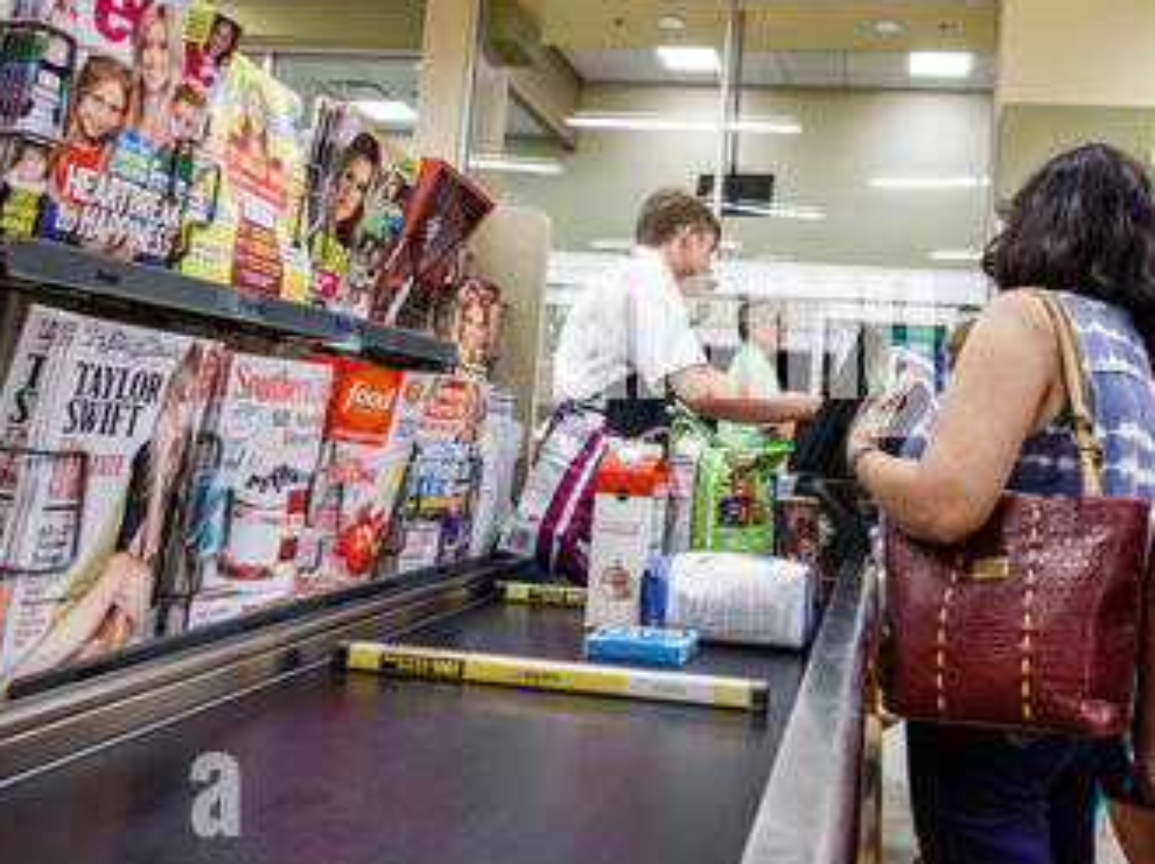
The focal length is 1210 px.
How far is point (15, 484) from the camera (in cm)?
107.1
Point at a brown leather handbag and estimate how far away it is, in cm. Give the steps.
Location: (1023, 599)
Endpoints: (967, 722), (1072, 323)
Size in pixels = √((1072 − 967)² + (722 − 323)²) = 413 px
Actual size ≈ 46.7 cm
Distance = focal length × actual size / size in pixels = 1210 × 46.7 / 413 = 136.8 cm
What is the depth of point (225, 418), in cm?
128.5
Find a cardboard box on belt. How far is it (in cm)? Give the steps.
Location: (624, 529)
Endpoints: (610, 620), (638, 445)
Size in pixels = √((638 − 610)² + (620 − 445)²) = 177 px
Actual size ≈ 23.8 cm
Distance = focal length × actual size / size in pixels = 1210 × 23.8 / 177 = 162.7 cm
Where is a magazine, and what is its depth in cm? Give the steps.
Location: (253, 487)
Endpoints: (218, 620), (285, 362)
Size in pixels = √((285 − 218)² + (620 − 362)²) = 267 px
Actual size ≈ 29.5 cm
Distance = focal length × actual size / size in pixels = 1210 × 29.5 / 267 = 133.7 cm
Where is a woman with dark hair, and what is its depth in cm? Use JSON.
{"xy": [1037, 459], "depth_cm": 145.1}
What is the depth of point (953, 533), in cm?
139.0
